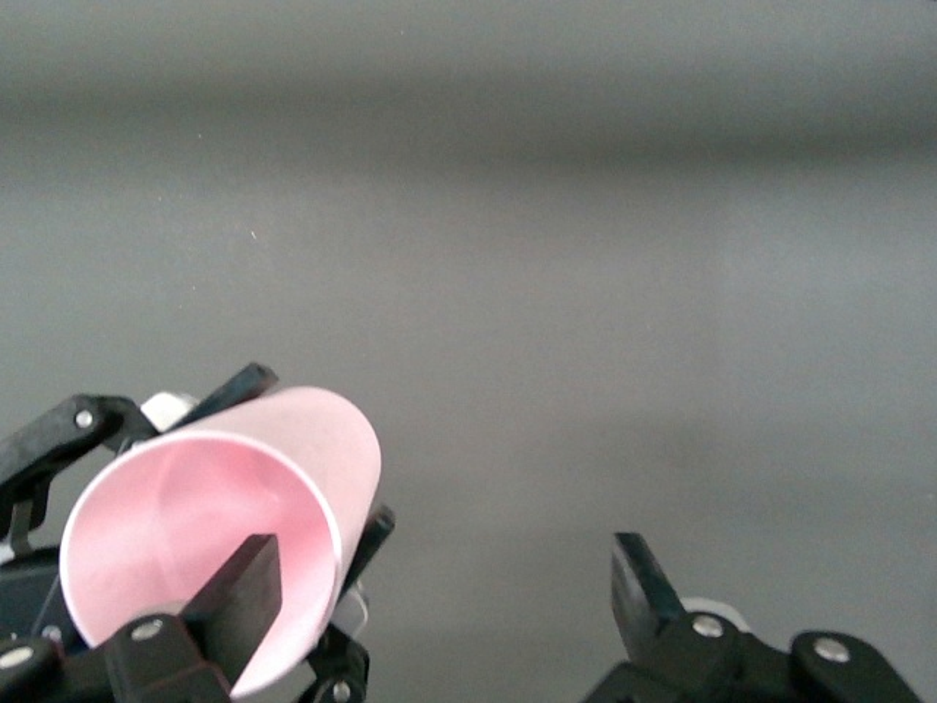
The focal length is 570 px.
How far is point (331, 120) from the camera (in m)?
0.54
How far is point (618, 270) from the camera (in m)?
0.53
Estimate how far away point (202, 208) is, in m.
0.56
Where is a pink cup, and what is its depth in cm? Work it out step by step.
Pixel: (135, 541)
Edge pixels: (97, 477), (348, 567)
Span in pixels = √((348 − 97)² + (567 − 477)²) = 267 px
Physical span ≈ 7.9 cm
Depth = focal length × physical span / span in pixels = 570 × 7.9 / 267 = 16.9 cm
